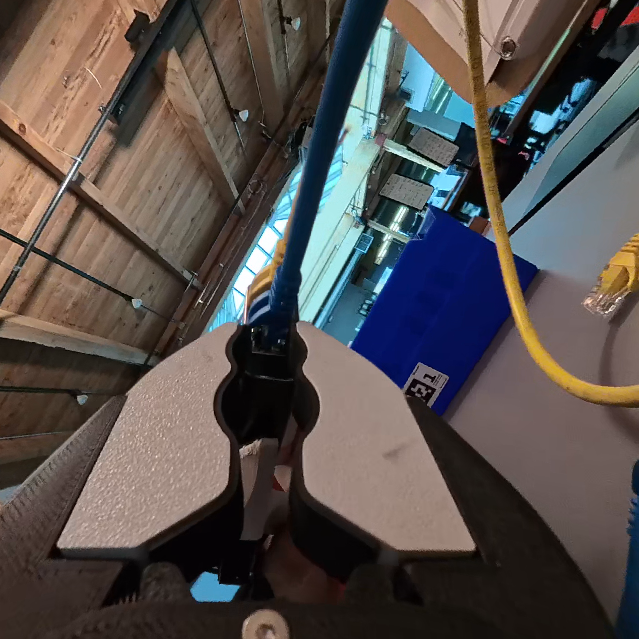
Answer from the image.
Query: Quick one: depth of the surface at <213, 373>, in millimetres?
Result: roughly 98 mm
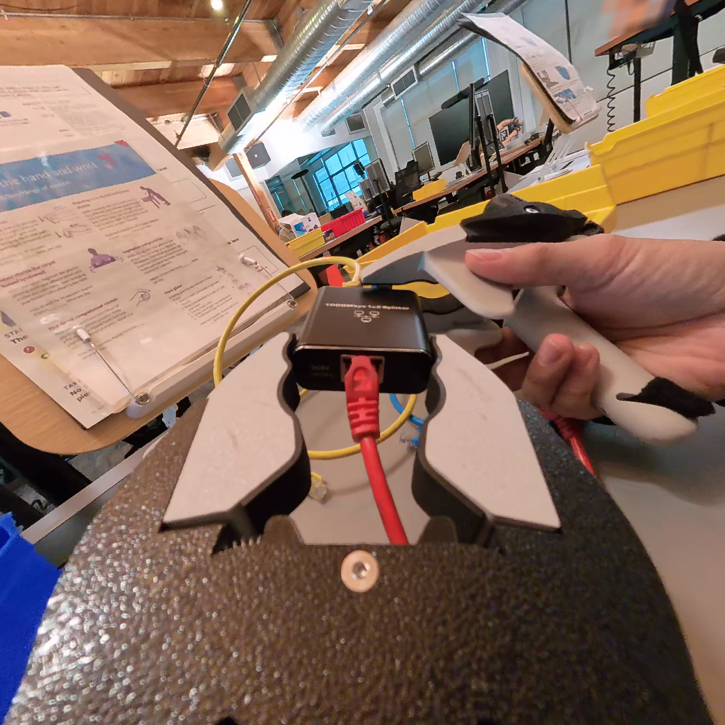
Query: Quick one: depth of the surface at <563, 130>, in millimetres?
Result: roughly 861 mm
